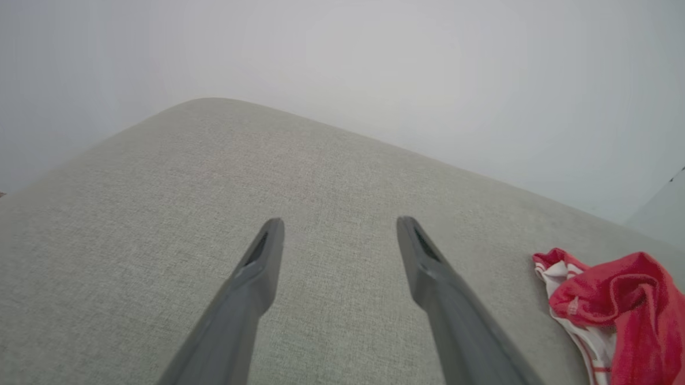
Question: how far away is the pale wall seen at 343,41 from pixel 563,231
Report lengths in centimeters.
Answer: I'd say 47.0 centimeters.

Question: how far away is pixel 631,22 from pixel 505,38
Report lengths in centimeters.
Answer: I'd say 21.9 centimeters.

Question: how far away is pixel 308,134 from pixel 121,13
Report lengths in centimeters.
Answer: I'd say 47.6 centimeters.

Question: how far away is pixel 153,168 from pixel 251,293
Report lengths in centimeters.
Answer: I'd say 26.7 centimeters.

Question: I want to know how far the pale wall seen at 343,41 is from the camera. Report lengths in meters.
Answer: About 0.527 meters from the camera.

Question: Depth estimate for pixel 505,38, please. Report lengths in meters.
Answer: Looks like 0.506 meters.

